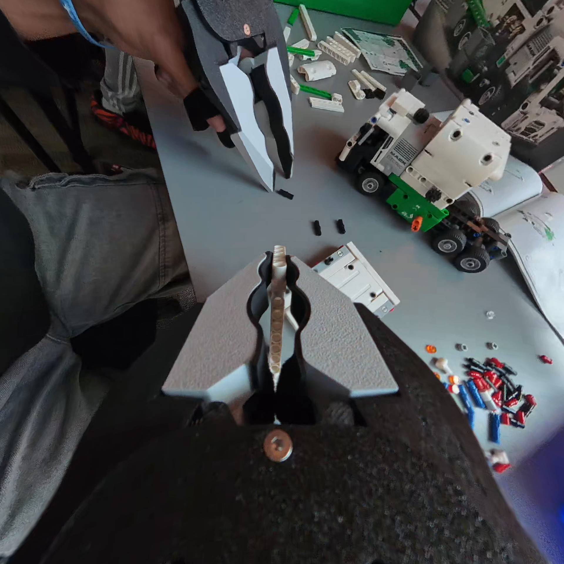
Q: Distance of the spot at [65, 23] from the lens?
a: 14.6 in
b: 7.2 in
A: b
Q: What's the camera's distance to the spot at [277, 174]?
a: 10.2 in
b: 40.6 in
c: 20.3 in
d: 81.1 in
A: a
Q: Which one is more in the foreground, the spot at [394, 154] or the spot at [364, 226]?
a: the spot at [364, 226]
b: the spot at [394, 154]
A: b
